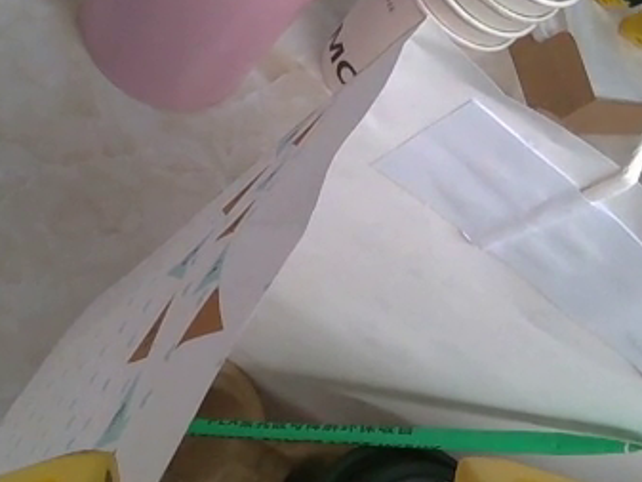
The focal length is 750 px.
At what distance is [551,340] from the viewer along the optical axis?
0.236m

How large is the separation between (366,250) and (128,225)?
20.0 centimetres

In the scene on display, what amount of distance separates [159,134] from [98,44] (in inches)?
2.32

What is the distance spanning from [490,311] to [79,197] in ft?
0.777

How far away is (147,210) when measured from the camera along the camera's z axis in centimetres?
40.2

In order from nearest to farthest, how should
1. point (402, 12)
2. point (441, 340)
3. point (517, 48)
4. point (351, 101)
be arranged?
1. point (351, 101)
2. point (441, 340)
3. point (402, 12)
4. point (517, 48)

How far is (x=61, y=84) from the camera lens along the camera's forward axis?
1.308ft

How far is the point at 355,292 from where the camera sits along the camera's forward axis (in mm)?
255

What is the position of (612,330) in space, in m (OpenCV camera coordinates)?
(0.084, 0.026, 0.220)

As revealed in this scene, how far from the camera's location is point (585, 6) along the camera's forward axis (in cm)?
59.1

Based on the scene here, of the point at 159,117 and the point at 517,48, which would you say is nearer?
the point at 159,117

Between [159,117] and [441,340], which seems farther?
[159,117]

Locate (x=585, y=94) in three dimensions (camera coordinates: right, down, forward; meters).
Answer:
(0.194, -0.108, 0.556)

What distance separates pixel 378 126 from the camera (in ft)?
0.589

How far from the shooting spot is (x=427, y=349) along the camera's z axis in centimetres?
26.8

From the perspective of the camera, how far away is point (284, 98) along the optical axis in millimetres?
475

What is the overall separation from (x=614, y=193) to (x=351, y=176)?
65 mm

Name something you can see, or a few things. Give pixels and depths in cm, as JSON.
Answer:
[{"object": "green stick", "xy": [448, 433], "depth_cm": 28.5}, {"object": "brown cardboard carrier", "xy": [210, 479], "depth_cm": 32.9}]
